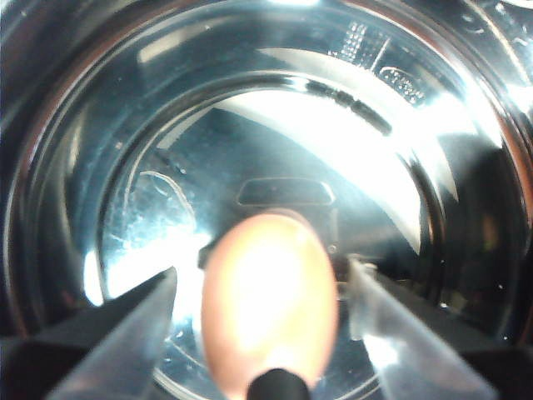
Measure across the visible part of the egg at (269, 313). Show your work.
Physical size ~ 4.6 cm
Edge pixels: (265, 212), (272, 368)
Apparent size = sqrt((272 - 265)**2 + (368 - 212)**2) = 156 px
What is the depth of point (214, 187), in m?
0.15
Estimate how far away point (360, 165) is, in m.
0.15
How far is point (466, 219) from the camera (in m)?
0.13
